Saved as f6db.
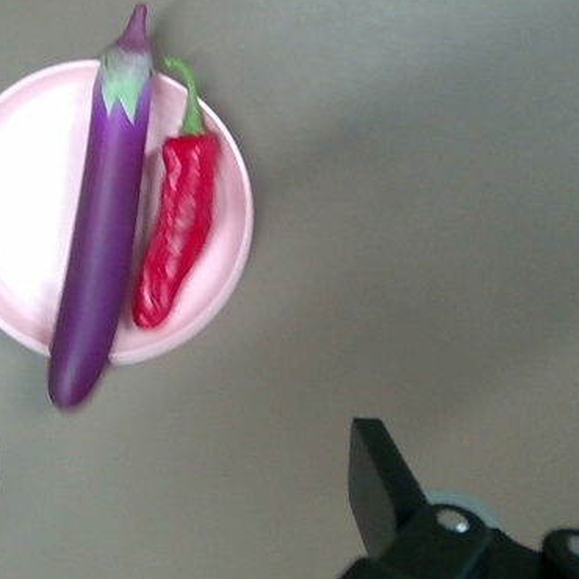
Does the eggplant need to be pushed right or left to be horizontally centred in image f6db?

Right

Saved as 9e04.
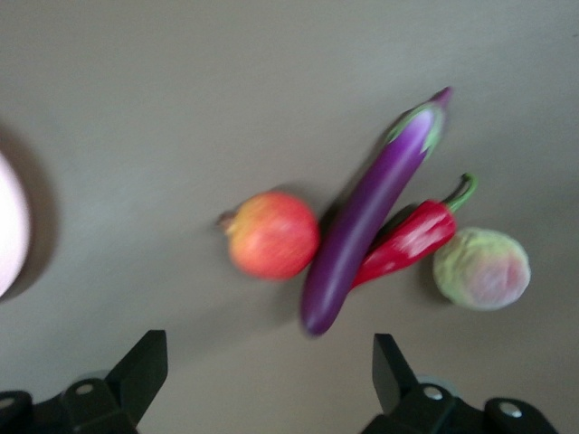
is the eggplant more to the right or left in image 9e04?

Right

